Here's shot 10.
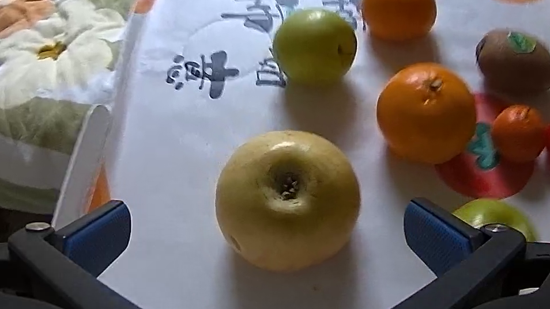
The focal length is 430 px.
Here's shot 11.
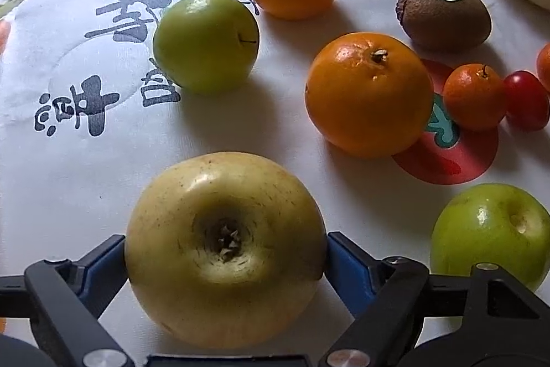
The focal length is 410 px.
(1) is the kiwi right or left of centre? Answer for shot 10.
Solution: right
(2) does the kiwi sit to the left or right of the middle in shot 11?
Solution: right
